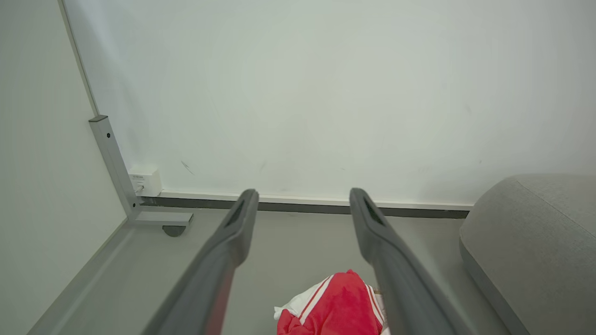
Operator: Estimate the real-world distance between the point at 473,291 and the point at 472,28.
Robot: about 72.0 centimeters
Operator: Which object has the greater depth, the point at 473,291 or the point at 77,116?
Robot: the point at 473,291
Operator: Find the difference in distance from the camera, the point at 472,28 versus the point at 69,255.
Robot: about 9.3 centimeters
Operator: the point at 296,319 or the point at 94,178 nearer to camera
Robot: the point at 296,319
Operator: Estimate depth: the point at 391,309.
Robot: about 6.6 centimeters
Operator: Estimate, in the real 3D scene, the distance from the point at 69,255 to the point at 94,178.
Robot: about 18.4 centimeters
